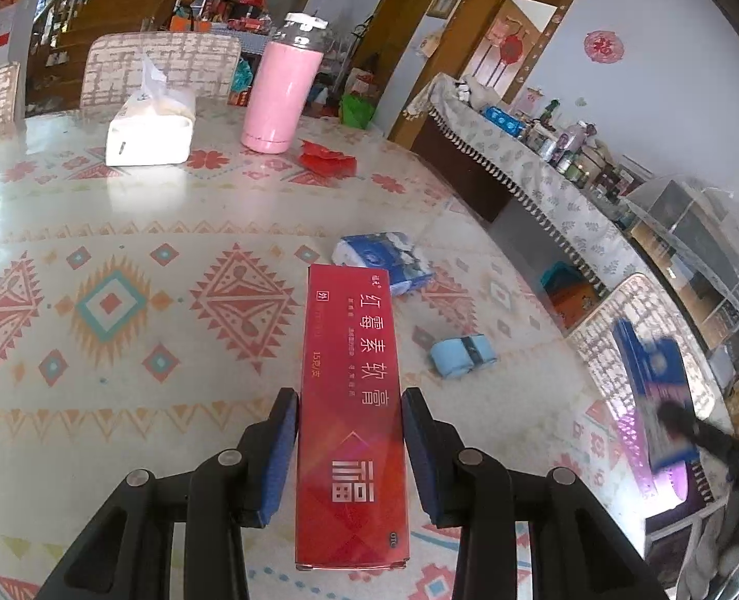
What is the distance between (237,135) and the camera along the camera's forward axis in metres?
0.376

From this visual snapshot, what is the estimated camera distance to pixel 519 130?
113.3 cm

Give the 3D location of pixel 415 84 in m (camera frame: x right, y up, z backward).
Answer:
(0.420, 1.871, -2.286)

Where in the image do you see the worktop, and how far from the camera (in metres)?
[94, 218], 0.186 metres

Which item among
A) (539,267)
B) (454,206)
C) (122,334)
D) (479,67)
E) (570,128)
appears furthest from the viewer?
(479,67)

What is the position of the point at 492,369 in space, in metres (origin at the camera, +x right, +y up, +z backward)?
(0.109, -0.060, -0.262)

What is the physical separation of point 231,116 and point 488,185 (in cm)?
142.6

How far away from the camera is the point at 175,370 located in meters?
0.150

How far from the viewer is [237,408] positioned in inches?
6.05

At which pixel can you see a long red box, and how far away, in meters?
(353, 415), 0.114 meters

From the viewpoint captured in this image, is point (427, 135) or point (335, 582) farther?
point (427, 135)

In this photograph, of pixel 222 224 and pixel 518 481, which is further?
pixel 222 224

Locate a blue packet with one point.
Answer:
[384,262]

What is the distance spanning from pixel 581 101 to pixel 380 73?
7.793 feet

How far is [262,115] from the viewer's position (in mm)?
320

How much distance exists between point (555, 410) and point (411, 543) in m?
0.207

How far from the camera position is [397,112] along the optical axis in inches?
98.91

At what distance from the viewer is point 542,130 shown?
3.774 ft

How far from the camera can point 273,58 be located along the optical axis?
272 millimetres

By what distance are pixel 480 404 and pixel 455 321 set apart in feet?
0.276
